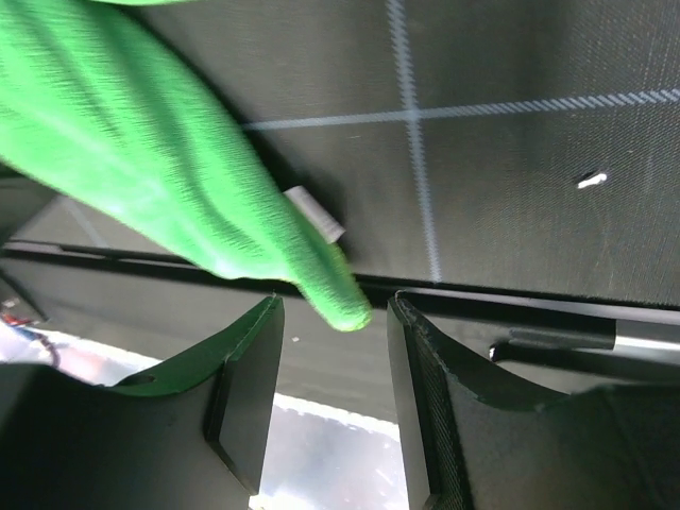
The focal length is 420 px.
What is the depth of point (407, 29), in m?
0.106
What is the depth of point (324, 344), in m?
0.234
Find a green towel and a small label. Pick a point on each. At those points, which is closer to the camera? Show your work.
Green towel: at (107, 119), depth ≈ 13.7 cm
Small label: at (308, 206), depth ≈ 16.0 cm
Comparison: 13.7 < 16.0
Closer to the camera: green towel
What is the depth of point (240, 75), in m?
0.136
